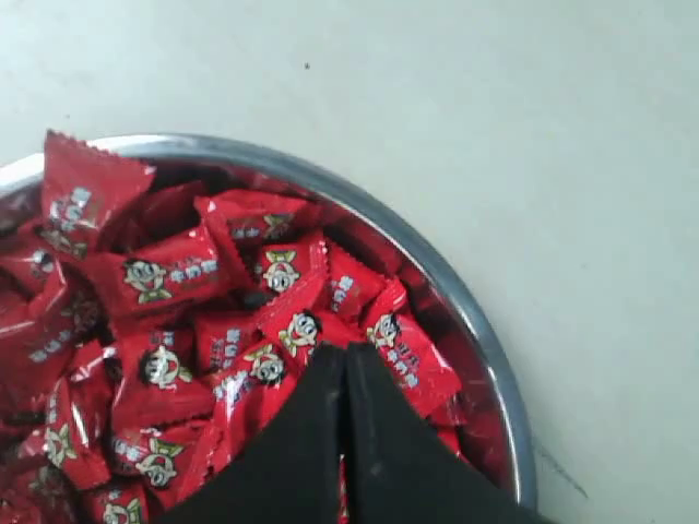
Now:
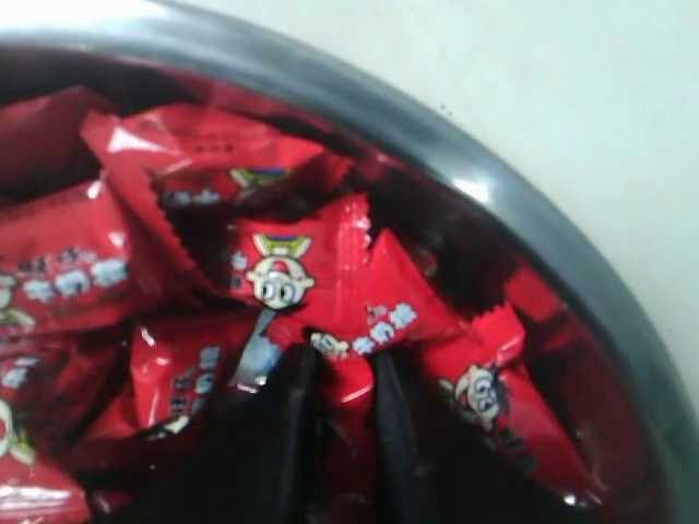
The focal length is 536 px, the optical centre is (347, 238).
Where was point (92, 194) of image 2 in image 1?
[198, 231]
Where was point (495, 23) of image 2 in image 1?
[387, 157]
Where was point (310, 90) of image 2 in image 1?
[301, 179]
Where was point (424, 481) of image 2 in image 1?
on the gripper
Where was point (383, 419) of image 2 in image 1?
on the gripper
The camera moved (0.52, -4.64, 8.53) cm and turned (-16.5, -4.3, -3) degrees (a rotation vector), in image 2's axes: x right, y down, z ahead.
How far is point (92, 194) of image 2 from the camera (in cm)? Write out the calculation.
Same point in image 1: (198, 231)
Lens distortion: small
Without the rotation = (198, 231) rotated by (16.5, 4.3, 3) degrees = (239, 66)
Disparity in x = 239 - 92 = 147 px
Pixels from centre = 239 - 347 = -108 px
Depth = (focal length · move right - pixels from centre · move ahead) / disparity = (536 · 0.52 - (-108) · 8.53) / 147 = (278.72 - (-921.24)) / 147 = 1199.96 / 147 = 8.2 cm
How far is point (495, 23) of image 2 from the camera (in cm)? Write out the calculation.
Same point in image 1: (387, 157)
Lens distortion: small
Without the rotation = (387, 157) rotated by (16.5, 4.3, 3) degrees = (443, -11)
Disparity in x = 443 - 495 = -52 px
Pixels from centre = 443 - 347 = 96 px
Depth = (focal length · move right - pixels from centre · move ahead) / disparity = (536 · 0.52 - 96 · 8.53) / (-52) = (278.72 - 818.88) / (-52) = -540.16 / (-52) = 10.4 cm
